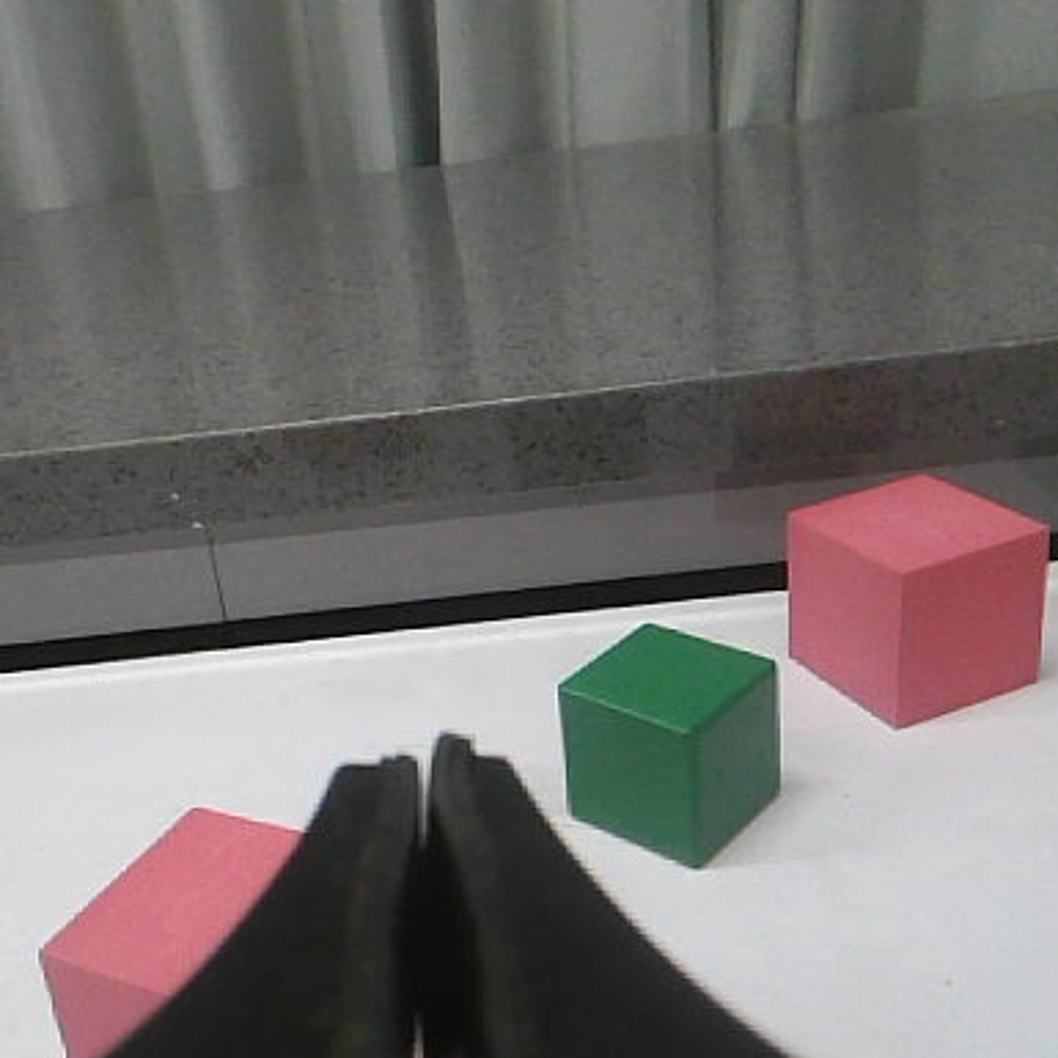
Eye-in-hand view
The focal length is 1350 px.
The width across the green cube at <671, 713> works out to 64 millimetres.
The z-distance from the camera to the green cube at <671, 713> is 391 millimetres.
